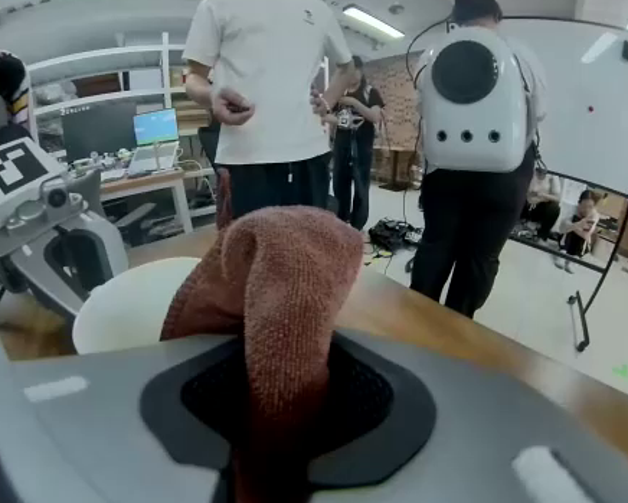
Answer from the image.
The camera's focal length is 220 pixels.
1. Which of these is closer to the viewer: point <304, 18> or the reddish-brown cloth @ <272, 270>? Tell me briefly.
The reddish-brown cloth @ <272, 270> is nearer.
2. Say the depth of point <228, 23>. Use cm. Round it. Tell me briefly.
I'd estimate 37 centimeters.
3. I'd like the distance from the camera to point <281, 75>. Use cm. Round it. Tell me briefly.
The camera is 47 centimeters from point <281, 75>.
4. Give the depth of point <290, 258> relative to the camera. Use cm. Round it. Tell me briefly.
Point <290, 258> sits about 8 centimeters away.
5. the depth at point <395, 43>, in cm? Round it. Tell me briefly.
280 centimeters or so.
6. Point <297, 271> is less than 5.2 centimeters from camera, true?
No
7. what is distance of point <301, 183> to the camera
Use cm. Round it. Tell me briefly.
Point <301, 183> sits about 67 centimeters away.
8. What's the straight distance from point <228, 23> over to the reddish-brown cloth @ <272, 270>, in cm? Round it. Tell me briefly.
Roughly 71 centimeters.
